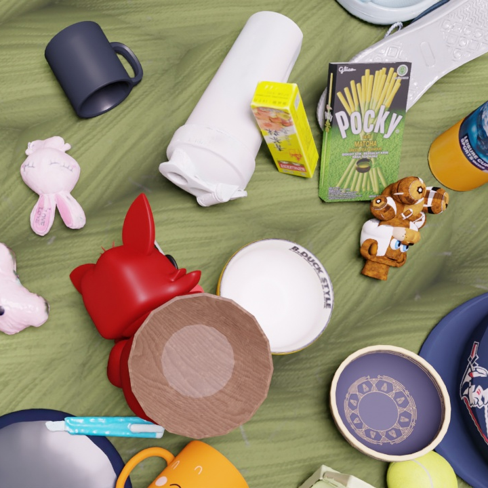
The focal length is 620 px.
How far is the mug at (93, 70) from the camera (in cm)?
69.9
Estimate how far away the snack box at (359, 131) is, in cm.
68.0
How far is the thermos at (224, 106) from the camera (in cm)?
68.3
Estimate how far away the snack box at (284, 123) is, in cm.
65.0
